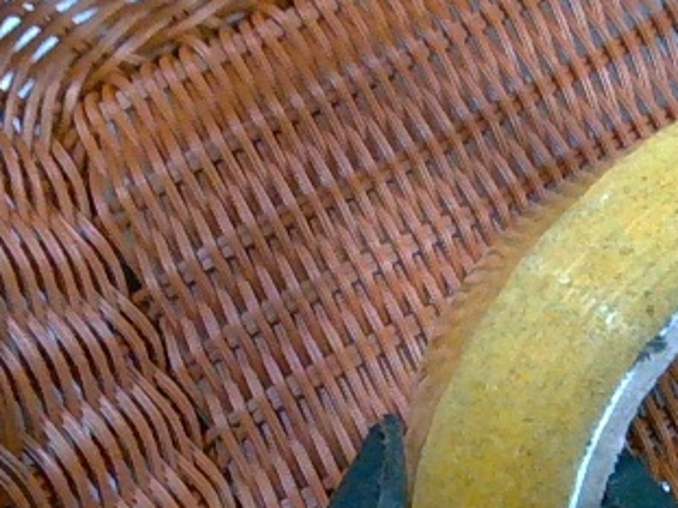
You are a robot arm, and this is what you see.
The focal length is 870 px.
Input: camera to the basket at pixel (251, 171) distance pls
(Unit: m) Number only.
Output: 0.213
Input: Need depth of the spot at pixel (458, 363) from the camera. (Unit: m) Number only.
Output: 0.084
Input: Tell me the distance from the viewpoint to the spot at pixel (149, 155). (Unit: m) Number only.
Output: 0.210
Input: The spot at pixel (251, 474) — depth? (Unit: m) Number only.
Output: 0.202
